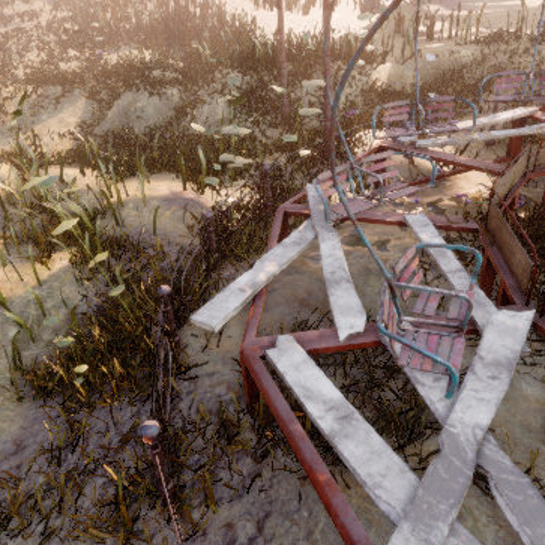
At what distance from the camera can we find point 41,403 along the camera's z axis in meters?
5.30

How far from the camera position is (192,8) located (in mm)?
25928

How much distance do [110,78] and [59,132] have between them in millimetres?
3129

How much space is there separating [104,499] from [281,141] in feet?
33.9

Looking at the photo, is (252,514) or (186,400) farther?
(186,400)

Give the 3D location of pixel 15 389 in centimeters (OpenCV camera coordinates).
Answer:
(-305, 139, 533)

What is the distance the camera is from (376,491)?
321 cm

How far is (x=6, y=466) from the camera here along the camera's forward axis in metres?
4.50

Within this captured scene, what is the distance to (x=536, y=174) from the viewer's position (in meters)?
7.50

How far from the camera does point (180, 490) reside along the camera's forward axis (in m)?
4.34

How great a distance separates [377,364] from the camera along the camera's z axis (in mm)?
6001

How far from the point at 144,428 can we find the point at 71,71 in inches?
741

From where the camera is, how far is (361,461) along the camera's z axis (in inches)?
134

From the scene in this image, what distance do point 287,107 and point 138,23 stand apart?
14.6m

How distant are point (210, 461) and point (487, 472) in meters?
2.26

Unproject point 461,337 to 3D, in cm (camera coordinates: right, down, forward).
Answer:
(129, 45, 359)

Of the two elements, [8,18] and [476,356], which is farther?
[8,18]

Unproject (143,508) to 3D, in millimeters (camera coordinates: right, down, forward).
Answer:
(-1183, 2124, 4213)

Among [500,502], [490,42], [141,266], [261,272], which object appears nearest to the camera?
[500,502]

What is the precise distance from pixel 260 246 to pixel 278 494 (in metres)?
4.38

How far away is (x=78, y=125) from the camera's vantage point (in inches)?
598

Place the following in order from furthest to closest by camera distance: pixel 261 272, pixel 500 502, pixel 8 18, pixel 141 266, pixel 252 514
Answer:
pixel 8 18 > pixel 141 266 > pixel 261 272 > pixel 252 514 > pixel 500 502

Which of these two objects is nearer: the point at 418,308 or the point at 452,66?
the point at 418,308
